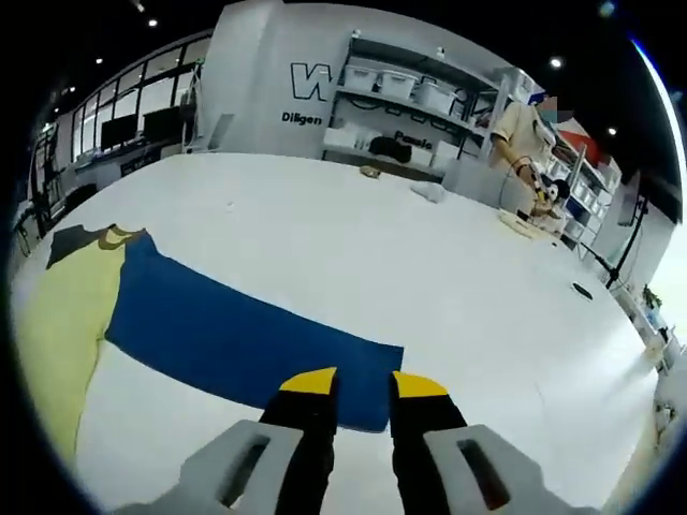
Q: From the camera, how far is the spot at 405,295?
A: 289 millimetres
Q: What is the direct line distance between the spot at 514,327 and the spot at 422,250?
A: 212 millimetres
Q: Report the depth value at the spot at 542,259.
A: 582 millimetres
Q: The spot at 542,259 and the spot at 375,317: distance?
A: 704 millimetres
Q: Pick the nearer of the spot at 514,327 and the spot at 422,250.
A: the spot at 514,327
Q: If I'm looking through this camera, how far away is the spot at 410,173?
A: 2248 millimetres
Q: What's the 3D distance the spot at 512,372 to the spot at 405,295?
A: 177 millimetres
